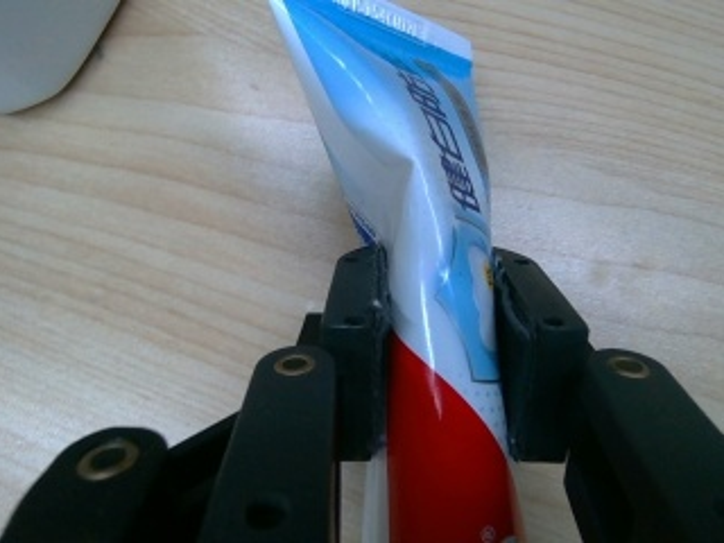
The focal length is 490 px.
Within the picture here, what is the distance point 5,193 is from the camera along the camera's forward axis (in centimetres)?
13.3

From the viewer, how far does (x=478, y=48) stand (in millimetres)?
138

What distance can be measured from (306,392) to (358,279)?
0.027m

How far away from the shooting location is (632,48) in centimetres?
13.6

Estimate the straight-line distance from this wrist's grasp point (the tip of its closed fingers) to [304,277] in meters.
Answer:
0.033

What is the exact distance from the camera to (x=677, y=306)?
0.118 m

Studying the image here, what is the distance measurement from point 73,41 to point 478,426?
136 mm

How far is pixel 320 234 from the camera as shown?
0.415ft

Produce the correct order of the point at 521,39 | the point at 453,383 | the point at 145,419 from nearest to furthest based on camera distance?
the point at 453,383 < the point at 145,419 < the point at 521,39

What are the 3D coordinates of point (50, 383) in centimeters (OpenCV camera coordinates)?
(-7.4, 2.7, 12.1)

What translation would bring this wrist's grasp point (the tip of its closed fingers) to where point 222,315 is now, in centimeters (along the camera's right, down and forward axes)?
(-5.0, 0.4, 1.1)

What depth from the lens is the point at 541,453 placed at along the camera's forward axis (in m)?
0.078

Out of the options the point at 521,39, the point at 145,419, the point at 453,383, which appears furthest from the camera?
the point at 521,39

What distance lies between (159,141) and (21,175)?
3.6cm

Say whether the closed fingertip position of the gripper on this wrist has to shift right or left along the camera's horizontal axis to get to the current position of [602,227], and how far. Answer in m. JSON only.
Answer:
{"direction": "right", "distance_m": 0.047}

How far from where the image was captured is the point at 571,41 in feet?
0.450

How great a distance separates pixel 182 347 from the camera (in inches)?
4.77

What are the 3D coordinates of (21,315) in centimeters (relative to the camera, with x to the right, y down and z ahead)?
(-8.3, 1.1, 12.5)

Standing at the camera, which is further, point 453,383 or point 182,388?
point 182,388

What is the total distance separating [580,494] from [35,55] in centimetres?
14.9

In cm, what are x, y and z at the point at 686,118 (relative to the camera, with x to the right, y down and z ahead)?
(9.0, -4.2, 13.0)

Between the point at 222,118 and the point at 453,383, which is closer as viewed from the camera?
the point at 453,383

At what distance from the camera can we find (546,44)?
137 millimetres

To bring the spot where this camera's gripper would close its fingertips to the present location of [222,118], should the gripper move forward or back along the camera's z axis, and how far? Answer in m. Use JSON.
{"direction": "forward", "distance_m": 0.024}

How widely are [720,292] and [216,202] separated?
13.1cm

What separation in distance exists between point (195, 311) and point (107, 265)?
0.085ft

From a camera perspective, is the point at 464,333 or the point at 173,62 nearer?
the point at 464,333
